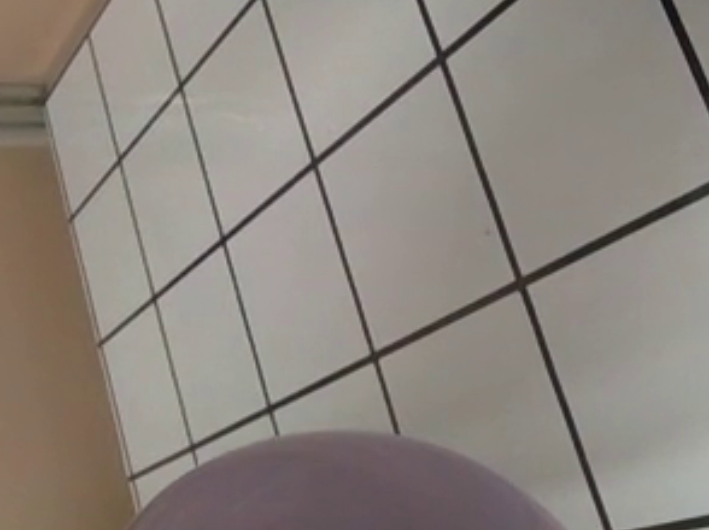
what depth is the spot at (435, 398) at
Answer in cm.
41.7
How much is the distance from the spot at (514, 454) to the spot at (420, 266), in cm?
9.0
Could you work out the distance between the spot at (167, 393) and the spot at (25, 54), in cm?
31.0
How far from the spot at (377, 119) is the spot at (435, 398), in cm?
12.8
